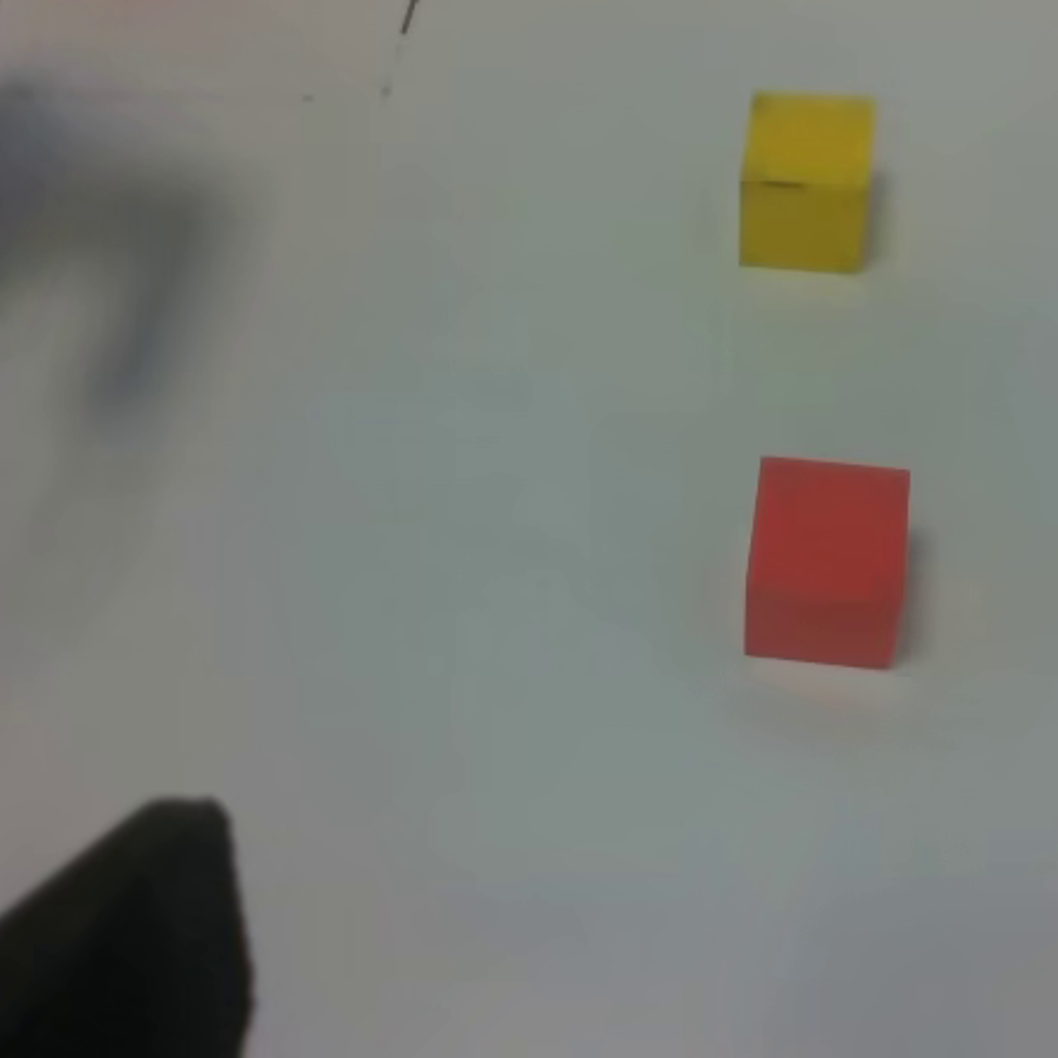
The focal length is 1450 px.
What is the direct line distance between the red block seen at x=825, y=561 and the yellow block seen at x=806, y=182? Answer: 13.9 centimeters.
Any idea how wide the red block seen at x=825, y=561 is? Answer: 4.1 centimeters.
